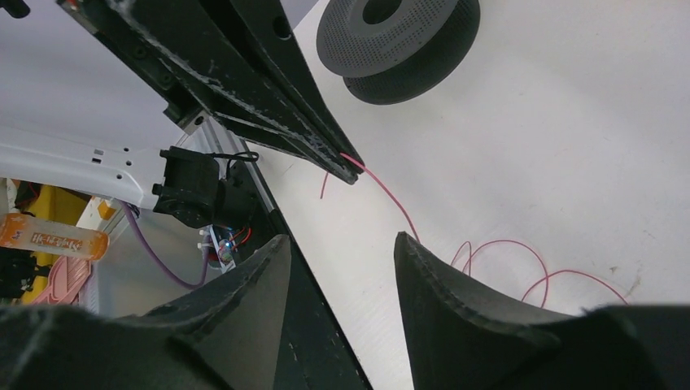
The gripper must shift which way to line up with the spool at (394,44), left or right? Right
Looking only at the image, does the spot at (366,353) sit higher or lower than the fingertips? Lower
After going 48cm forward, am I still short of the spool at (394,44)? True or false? False
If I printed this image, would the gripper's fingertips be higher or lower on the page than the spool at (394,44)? Lower
